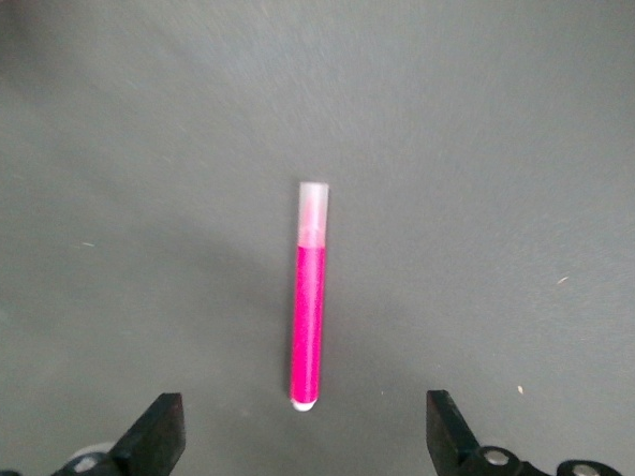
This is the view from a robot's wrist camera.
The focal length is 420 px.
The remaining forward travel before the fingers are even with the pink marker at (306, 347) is 7.6 cm.
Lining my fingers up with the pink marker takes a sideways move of 0.5 cm to the left.
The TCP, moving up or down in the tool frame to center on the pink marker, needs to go 0.6 cm up.
